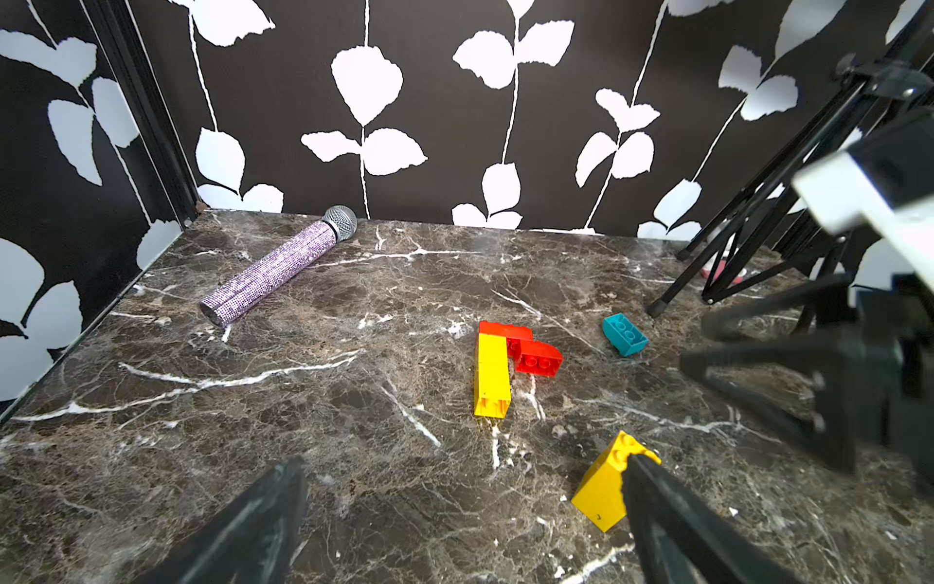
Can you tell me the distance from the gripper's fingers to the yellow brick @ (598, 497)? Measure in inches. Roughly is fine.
I estimate 9 in.
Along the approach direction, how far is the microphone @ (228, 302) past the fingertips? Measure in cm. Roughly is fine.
The microphone @ (228, 302) is 25 cm ahead.
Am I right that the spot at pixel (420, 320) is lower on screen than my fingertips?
No.
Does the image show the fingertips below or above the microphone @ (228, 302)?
In the image, the fingertips are below the microphone @ (228, 302).
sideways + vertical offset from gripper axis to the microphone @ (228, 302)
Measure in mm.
You'd move 252 mm left and 92 mm down.
